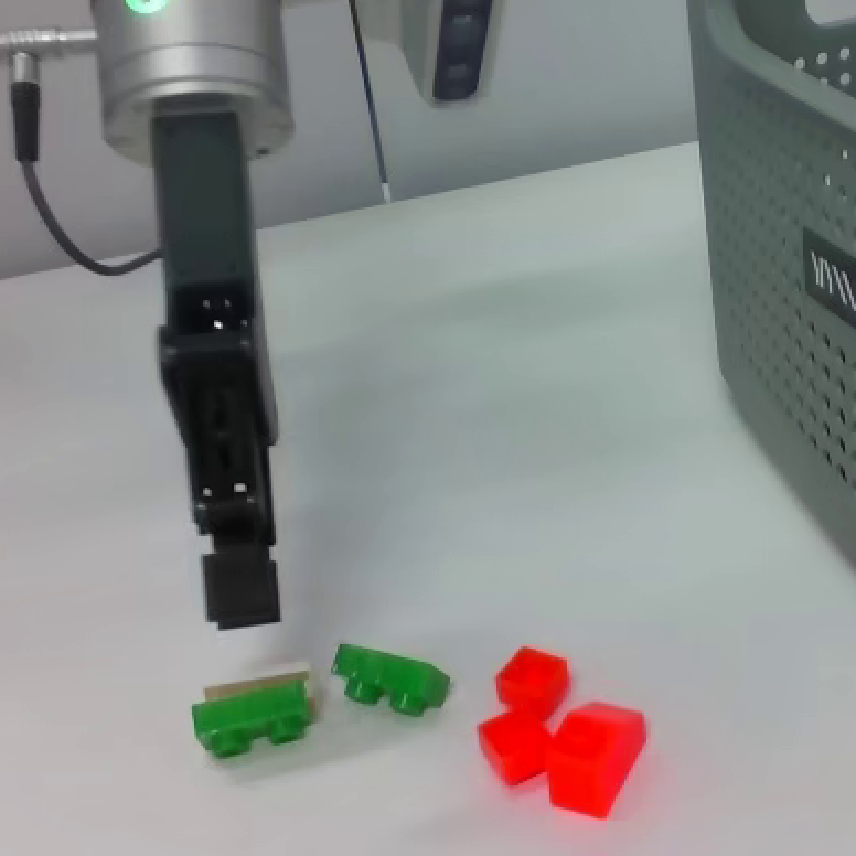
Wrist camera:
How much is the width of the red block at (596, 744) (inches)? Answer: 0.9 inches
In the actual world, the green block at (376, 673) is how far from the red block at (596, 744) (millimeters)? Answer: 74 millimeters
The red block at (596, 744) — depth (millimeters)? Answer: 351 millimeters
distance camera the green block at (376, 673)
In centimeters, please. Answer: 39.0 centimeters
